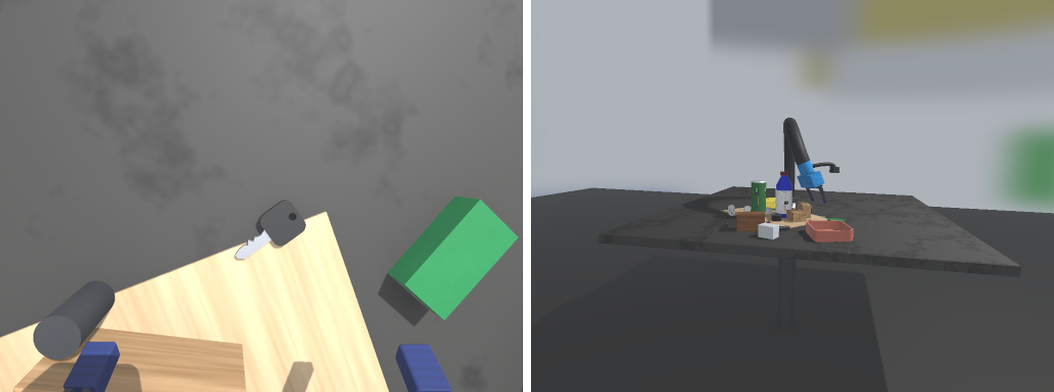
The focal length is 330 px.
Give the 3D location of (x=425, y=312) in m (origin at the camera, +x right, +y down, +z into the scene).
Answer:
(0.091, 0.065, 0.181)

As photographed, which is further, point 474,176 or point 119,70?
point 474,176

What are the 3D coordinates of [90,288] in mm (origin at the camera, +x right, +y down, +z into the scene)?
(-79, 43, 148)

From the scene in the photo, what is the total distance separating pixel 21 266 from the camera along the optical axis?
15.6 cm

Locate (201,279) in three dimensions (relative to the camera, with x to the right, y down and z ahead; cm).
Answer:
(-3.1, 4.2, 16.4)

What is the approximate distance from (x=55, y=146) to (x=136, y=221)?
5.1cm

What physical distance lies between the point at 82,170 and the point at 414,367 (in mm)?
157

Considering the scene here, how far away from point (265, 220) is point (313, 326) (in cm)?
6.4

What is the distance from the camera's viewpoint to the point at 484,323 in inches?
7.30

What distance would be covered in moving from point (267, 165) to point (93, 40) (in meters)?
0.100

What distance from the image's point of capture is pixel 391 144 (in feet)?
0.559

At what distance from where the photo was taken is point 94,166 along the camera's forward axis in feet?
0.511

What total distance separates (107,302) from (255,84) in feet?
0.412

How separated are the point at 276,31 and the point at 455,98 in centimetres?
10.0

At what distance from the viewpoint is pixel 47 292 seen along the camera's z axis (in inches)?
6.25

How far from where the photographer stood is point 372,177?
171mm

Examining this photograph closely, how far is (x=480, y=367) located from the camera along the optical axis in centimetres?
18.8

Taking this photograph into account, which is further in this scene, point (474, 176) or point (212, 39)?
point (474, 176)

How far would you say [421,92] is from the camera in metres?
0.169

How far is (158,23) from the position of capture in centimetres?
15.3
